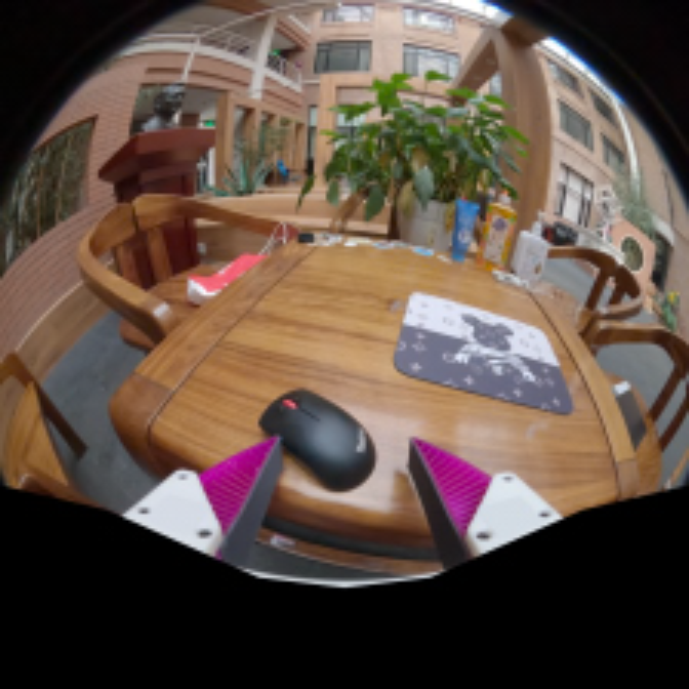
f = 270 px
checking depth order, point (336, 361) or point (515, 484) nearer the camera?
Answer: point (515, 484)
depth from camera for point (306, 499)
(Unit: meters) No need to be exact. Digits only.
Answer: 0.17
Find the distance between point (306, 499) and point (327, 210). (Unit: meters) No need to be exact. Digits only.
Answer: 2.03
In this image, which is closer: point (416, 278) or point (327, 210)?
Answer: point (416, 278)
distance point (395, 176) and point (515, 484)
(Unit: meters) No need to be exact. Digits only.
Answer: 1.04
